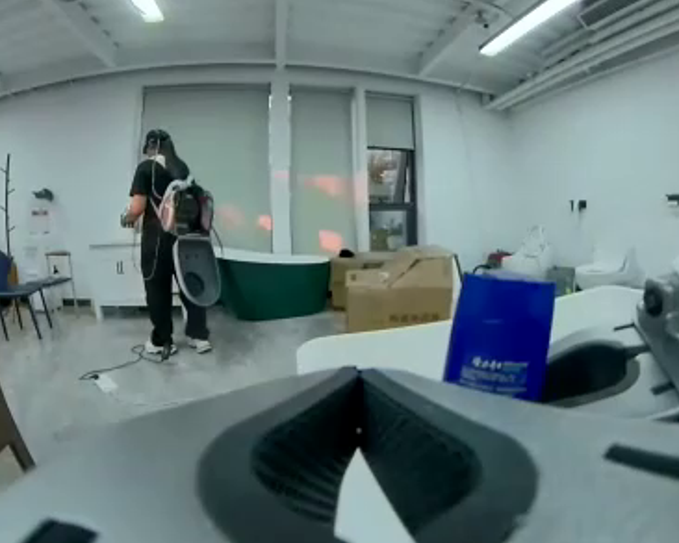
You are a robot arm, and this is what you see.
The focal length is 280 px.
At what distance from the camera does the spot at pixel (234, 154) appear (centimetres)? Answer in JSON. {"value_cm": 298.3}
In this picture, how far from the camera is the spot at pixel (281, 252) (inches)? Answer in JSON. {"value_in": 125.0}
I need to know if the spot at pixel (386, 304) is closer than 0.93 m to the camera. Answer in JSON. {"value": false}
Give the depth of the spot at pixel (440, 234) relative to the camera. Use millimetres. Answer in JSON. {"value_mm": 3522}
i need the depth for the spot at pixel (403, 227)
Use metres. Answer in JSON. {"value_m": 3.641}
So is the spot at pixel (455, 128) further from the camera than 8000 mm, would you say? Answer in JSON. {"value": false}
